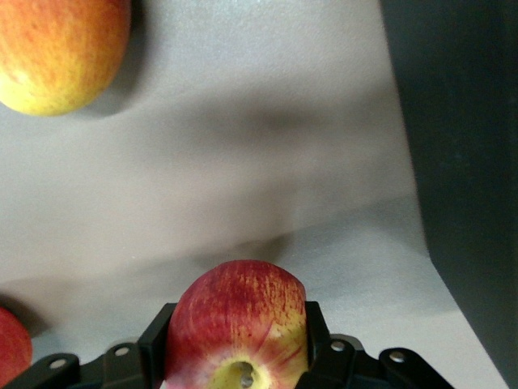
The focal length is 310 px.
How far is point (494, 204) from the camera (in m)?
0.084
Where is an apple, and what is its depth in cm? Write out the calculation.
Location: (238, 334)
Edge pixels: (169, 324), (305, 324)
Apparent span = 305 - 169 = 136 px
True span ≈ 5.8 cm
Distance = focal length × true span / apparent span = 310 × 5.8 / 136 = 13.2 cm
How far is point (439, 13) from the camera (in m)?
0.083
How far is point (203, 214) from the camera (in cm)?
17.6
